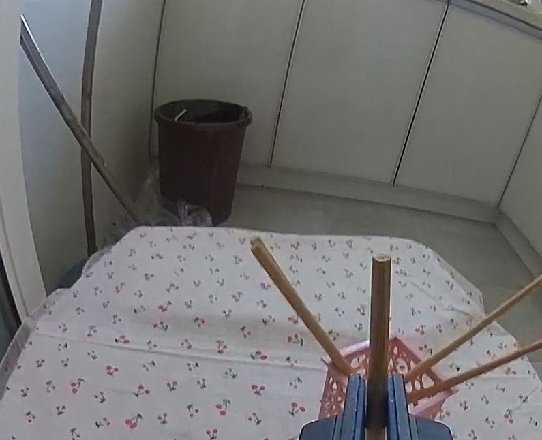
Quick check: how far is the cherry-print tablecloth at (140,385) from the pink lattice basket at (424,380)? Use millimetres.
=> My estimate is 266 millimetres.
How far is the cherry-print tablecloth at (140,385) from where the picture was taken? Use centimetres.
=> It's 37.6 centimetres away.
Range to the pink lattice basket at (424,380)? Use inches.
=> 11.7 inches from the camera.
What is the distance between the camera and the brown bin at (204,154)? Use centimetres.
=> About 102.1 centimetres from the camera.
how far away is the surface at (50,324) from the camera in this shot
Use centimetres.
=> It's roughly 43.1 centimetres from the lens.
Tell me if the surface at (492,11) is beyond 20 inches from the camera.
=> yes
